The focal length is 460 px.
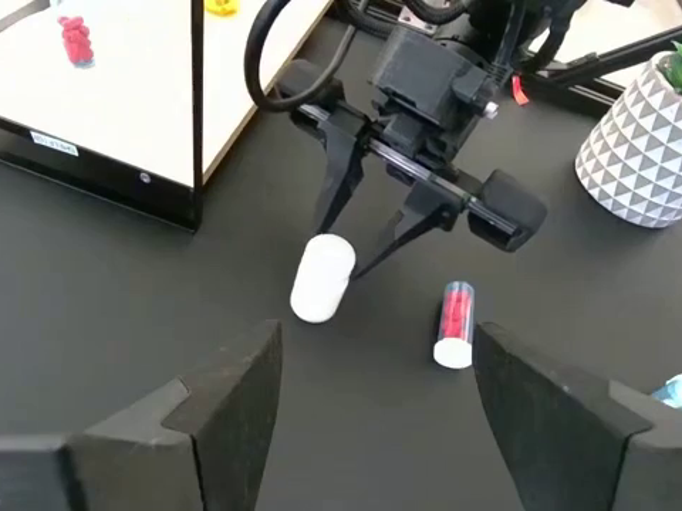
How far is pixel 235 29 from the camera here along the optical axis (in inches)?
17.27

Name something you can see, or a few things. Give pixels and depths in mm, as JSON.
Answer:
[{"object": "bottle", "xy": [324, 277], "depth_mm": 283}]

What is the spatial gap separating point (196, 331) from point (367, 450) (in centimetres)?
13.1

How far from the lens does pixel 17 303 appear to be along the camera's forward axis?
28.0 cm

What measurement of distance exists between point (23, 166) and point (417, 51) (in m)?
0.295

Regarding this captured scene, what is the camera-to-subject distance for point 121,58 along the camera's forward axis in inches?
14.57

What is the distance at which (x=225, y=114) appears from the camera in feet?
1.187

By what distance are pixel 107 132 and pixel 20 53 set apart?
0.358 feet

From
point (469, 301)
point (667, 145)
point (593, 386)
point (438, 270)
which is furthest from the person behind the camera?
point (667, 145)

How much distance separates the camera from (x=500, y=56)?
0.873ft

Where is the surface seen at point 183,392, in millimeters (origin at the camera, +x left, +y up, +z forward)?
(24, -21, 69)

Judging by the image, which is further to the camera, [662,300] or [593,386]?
[662,300]

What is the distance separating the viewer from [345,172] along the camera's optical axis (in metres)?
0.289

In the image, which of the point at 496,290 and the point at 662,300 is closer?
the point at 496,290

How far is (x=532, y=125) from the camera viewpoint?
0.552 m

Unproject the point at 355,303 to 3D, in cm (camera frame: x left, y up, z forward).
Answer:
(-1.1, -3.5, 34.0)

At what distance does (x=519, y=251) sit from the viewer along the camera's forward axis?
16.37 inches

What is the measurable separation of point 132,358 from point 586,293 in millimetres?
367
